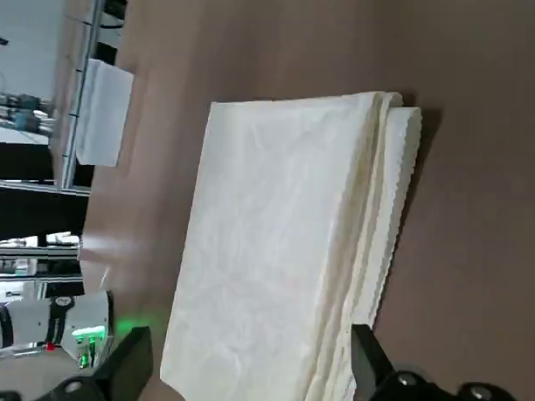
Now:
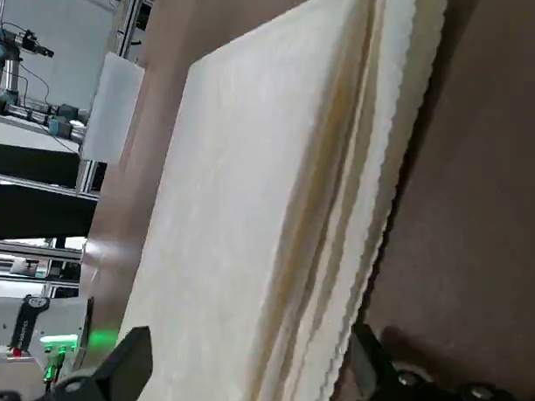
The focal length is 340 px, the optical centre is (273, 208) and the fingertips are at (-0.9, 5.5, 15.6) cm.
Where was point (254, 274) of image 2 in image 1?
[307, 276]
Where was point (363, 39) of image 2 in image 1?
[373, 137]
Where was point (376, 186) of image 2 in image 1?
[388, 220]
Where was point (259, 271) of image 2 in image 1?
[310, 274]
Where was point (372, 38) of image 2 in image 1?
[379, 137]
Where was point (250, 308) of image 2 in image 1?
[307, 298]
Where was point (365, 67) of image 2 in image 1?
[376, 155]
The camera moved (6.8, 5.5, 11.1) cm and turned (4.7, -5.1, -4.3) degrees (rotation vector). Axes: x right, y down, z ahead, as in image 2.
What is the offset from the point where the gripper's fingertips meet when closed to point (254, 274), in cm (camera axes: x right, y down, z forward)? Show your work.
Same point in image 1: (307, 276)
Lens distortion: small
Without the rotation = (307, 276) rotated by (-4.7, 5.1, 4.3) degrees = (332, 310)
Disparity in x = 332 − 254 = 78 px
Pixels from centre = 332 − 273 = 59 px
Depth = (focal length × move right − pixels from centre × move ahead) / disparity = (340 × 6.8 − 59 × 11.1) / 78 = (2312 − 654.9) / 78 = 1657.1 / 78 = 21.2 cm
Right of the camera = (x − centre x) × depth / focal length = (254 − 273) × 21.2 / 340 = -1.2 cm
Down from the camera = (y − centre y) × depth / focal length = (274 − 208) × 21.2 / 340 = 4.1 cm
From the fingertips = (right, down, depth) − fingertips = (-1.2, 4.1, 21.2) − (-0.9, 5.5, 15.6) = (-0.3, -1.4, 5.6) cm
Would the fingertips close on that exact spot? no
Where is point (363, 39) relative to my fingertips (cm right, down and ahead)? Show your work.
Same point in image 1: (373, 137)
Lens distortion: small
Without the rotation = (373, 137) rotated by (-4.7, 5.1, 4.3) degrees = (409, 173)
Disparity in y = 173 − 39 = 134 px
Pixels from centre = 173 − 208 = -35 px
Depth = (focal length × move down − pixels from centre × move ahead) / disparity = (340 × 5.5 − (-35) × 11.1) / 134 = (1870 − (-388.5)) / 134 = 2258.5 / 134 = 16.9 cm
Right of the camera = (x − centre x) × depth / focal length = (363 − 273) × 16.9 / 340 = 4.5 cm
Down from the camera = (y − centre y) × depth / focal length = (39 − 208) × 16.9 / 340 = -8.4 cm
From the fingertips = (right, down, depth) − fingertips = (4.5, -8.4, 16.9) − (-0.9, 5.5, 15.6) = (5.4, -13.9, 1.3) cm
Would the fingertips close on that exact spot? no
